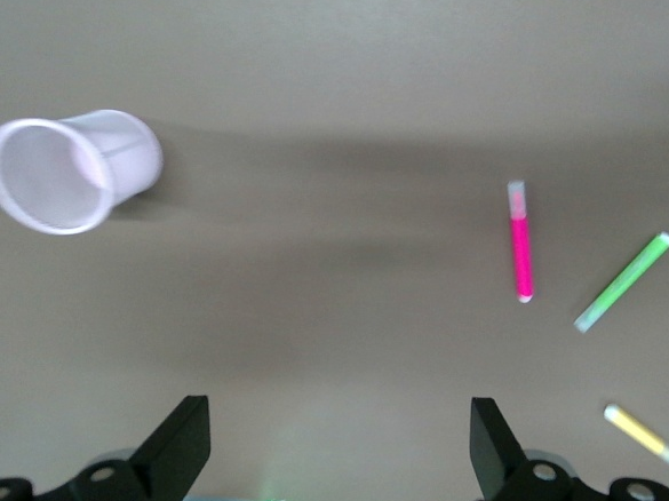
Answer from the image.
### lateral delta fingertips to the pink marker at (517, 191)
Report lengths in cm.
That's 15.4cm to the right.

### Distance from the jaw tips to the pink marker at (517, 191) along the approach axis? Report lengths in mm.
The pink marker at (517, 191) is 276mm ahead.

